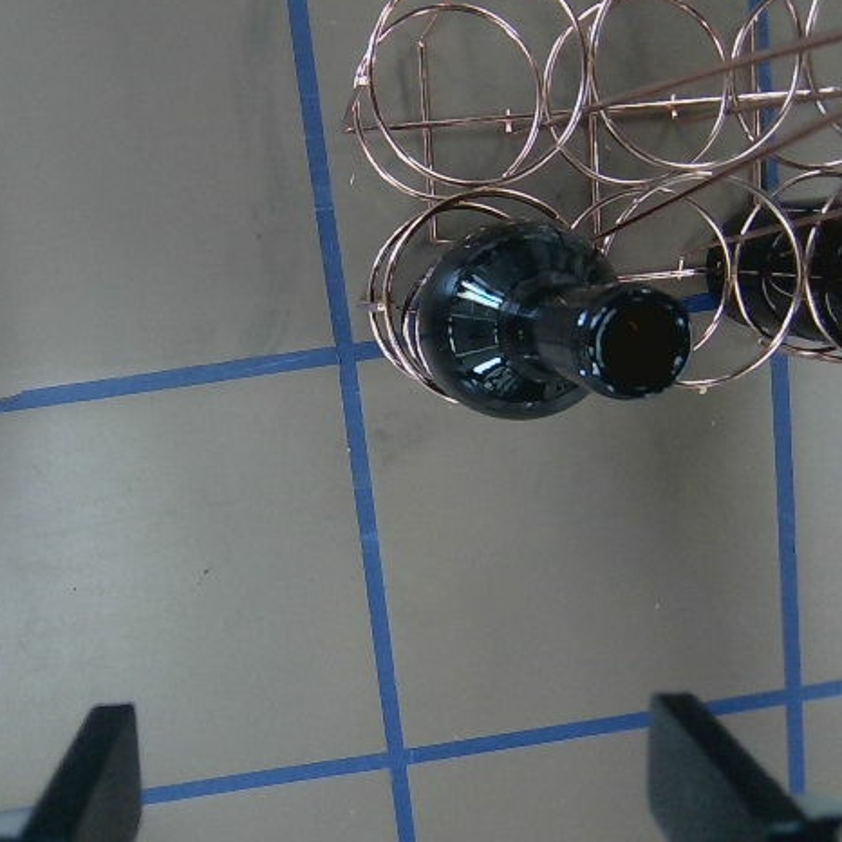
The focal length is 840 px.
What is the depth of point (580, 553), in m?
0.472
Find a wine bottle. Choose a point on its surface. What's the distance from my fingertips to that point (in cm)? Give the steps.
Where the fingertips would meet: pixel (388, 717), depth ≈ 16.0 cm
Wine bottle: pixel (532, 327), depth ≈ 24.7 cm
Ahead = object depth − fingertip depth = 24.7 − 16.0 = 8.7 cm
Right of the fingertips ≈ 4.8 cm
Down from the fingertips ≈ -8.2 cm
Distance = √(ahead² + right² + down²) = √(8.7² + 4.8² + (-8.2)²) = 12.9 cm
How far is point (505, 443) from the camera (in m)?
0.460
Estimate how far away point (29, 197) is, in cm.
42.9
